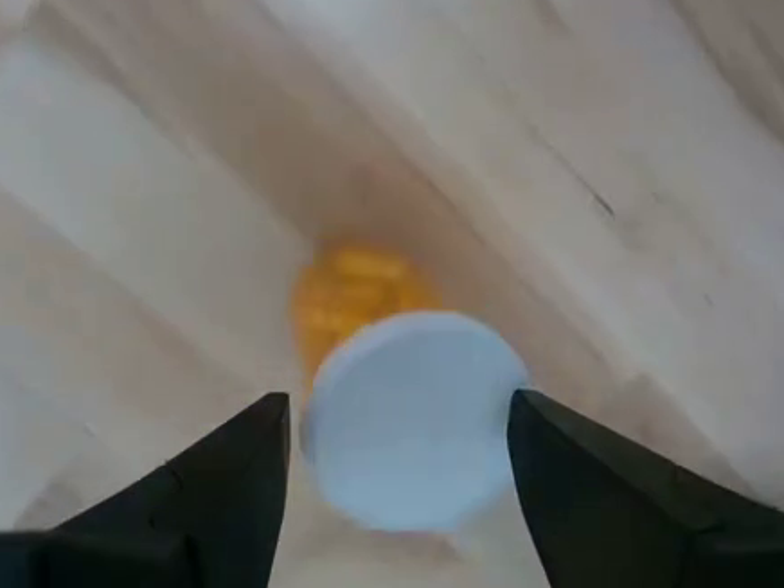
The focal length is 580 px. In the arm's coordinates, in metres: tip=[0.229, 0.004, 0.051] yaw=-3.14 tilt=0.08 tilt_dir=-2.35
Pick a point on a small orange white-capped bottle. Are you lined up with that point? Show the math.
Small orange white-capped bottle: at (405, 396)
Going straight down, the gripper lands at: (404, 416)
Error right in the image ≈ 0.000 m
Error up in the image ≈ 0.004 m
Image right, in the arm's axes = (cos(yaw), sin(yaw)) = (cos(-3.14), sin(-3.14)) = (-1.000, -0.002)
Image up, in the arm's axes = (-sin(yaw), cos(yaw)) = (0.002, -1.000)
Move = error right × image right + error up × image up = 0.000 × (-1.000, -0.002) + 0.004 × (0.002, -1.000) = (0.000, -0.004) m
New position = tip + move = (0.229, 0.004) + (0.000, -0.004) = (0.229, 0.000) m
Length of the move = √(0.000² + (-0.004)²) = 0.004 m
Lined up (within 0.02 m)? 0.004 < 0.02, so yes
